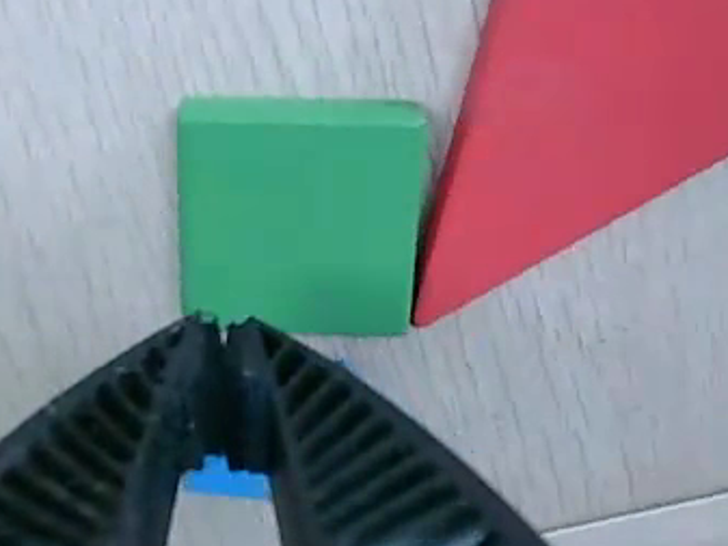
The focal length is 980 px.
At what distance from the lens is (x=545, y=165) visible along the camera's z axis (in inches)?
5.76

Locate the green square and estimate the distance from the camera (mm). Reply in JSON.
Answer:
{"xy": [305, 212], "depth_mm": 145}

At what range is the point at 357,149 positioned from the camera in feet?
0.463

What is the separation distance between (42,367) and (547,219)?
8.6cm

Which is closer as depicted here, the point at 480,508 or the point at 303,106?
the point at 480,508

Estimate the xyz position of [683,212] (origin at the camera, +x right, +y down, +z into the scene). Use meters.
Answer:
(0.050, -0.010, 0.158)

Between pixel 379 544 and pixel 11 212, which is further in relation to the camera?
pixel 11 212

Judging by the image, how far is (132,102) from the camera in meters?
0.143

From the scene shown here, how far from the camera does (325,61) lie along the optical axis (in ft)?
0.467

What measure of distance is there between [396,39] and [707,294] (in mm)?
67

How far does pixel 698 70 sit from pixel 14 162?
0.101 meters

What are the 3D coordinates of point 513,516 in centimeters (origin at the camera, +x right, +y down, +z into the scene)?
(1.4, 2.3, 9.7)

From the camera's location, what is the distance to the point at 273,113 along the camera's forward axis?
14.1 centimetres

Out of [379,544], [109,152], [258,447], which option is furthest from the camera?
[109,152]

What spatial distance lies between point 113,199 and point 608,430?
0.306 feet

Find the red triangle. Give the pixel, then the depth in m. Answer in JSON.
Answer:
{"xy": [677, 59], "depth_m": 0.140}

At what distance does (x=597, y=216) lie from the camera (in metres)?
0.151

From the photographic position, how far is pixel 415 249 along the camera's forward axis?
6.12 inches

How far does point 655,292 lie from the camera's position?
16.4 centimetres
